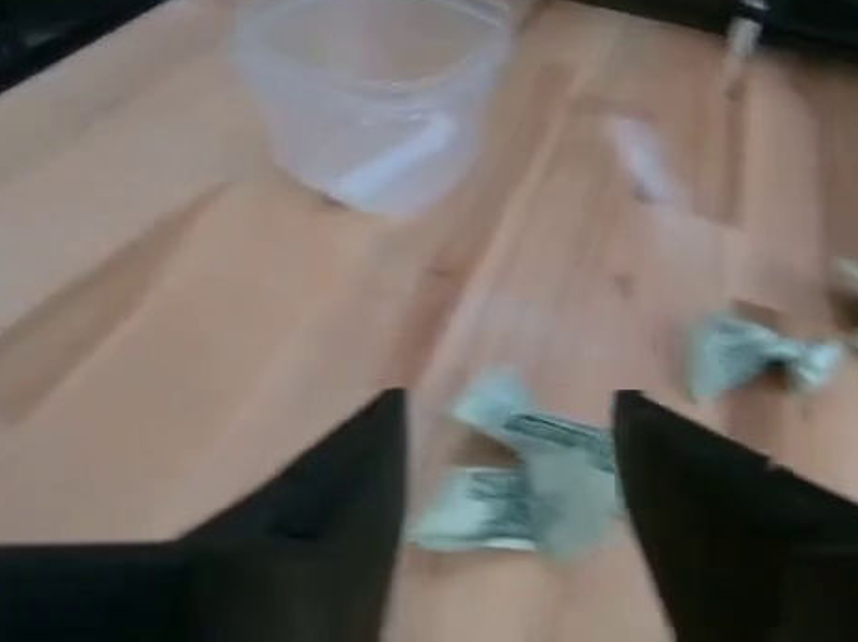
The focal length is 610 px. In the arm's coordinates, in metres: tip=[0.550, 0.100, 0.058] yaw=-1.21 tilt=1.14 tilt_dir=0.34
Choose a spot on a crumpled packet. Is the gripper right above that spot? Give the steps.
Crumpled packet: pixel (524, 479)
Where the gripper would land: (489, 544)
Gap right in the image ~ 0.010 m
Gap up in the image ~ 0.017 m
Image right, in the arm's axes = (cos(yaw), sin(yaw)) = (cos(-1.21), sin(-1.21)) = (0.353, -0.936)
Image up, in the arm's axes = (-sin(yaw), cos(yaw)) = (0.936, 0.353)
Move = gap right * image right + gap up * image up = 0.010 * (0.353, -0.936) + 0.017 * (0.936, 0.353) = (0.019, -0.003) m
New position = tip + move = (0.550, 0.100) + (0.019, -0.003) = (0.569, 0.097) m
Length of the move = sqrt(0.019**2 + (-0.003)**2) = 0.019 m
Lined up (within 0.02 m)? 0.019 < 0.02, so yes
